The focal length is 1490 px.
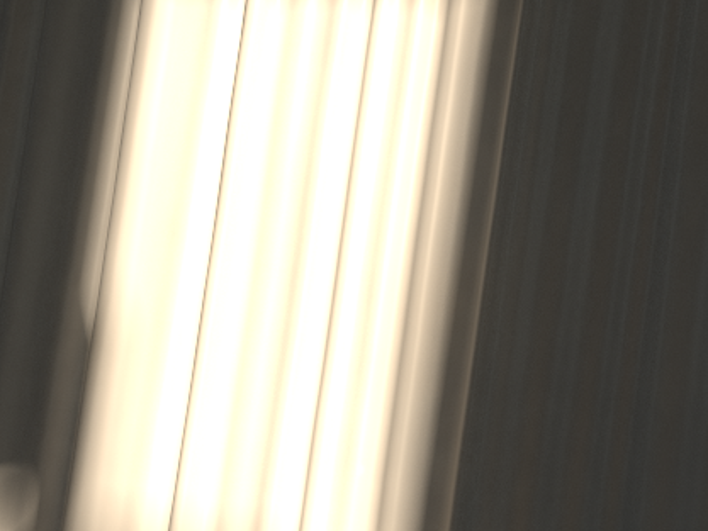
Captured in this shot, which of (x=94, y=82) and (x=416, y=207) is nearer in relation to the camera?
(x=416, y=207)

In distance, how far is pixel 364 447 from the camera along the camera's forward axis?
6987 mm

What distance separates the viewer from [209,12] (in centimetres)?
771

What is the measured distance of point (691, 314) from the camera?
662 centimetres

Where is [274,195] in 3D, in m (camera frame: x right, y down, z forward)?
(-0.39, -0.33, 7.40)

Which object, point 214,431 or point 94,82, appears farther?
point 94,82

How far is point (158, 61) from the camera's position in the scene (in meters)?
7.74

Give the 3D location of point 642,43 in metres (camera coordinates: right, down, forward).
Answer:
(1.31, -1.00, 6.96)

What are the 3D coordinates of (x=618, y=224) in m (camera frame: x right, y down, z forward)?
(1.19, -0.18, 6.80)

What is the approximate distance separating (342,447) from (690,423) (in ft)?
5.34

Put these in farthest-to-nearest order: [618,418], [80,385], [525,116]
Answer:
1. [80,385]
2. [525,116]
3. [618,418]

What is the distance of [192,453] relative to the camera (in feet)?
23.6

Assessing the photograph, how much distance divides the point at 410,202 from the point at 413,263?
308mm

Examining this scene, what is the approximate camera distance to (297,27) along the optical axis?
297 inches

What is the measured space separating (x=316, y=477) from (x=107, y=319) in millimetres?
1367

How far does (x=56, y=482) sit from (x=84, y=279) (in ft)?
3.41

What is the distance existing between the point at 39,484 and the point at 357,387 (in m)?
1.72

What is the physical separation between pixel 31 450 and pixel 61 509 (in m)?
0.34

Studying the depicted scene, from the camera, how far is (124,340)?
7494 millimetres

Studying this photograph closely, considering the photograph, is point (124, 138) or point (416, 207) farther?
point (124, 138)

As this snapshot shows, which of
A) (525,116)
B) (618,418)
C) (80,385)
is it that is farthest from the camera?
(80,385)

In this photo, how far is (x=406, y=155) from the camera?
285 inches

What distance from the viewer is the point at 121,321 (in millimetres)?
7508
